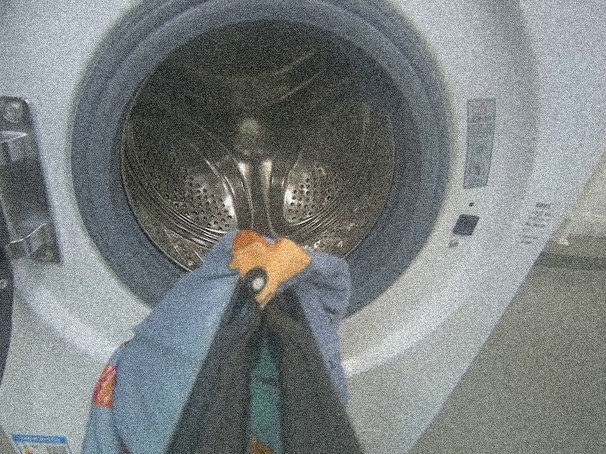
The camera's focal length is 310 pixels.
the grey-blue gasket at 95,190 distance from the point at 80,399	24.9 centimetres
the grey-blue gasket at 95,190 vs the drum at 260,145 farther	the drum
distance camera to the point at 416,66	23.3 centimetres
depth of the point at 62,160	20.6 centimetres
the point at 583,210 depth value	138.0 centimetres
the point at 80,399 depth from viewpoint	31.7 centimetres
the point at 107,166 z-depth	21.9 centimetres
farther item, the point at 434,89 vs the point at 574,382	the point at 574,382
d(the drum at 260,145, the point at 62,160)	35.5 centimetres
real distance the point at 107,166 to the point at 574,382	105.6 centimetres
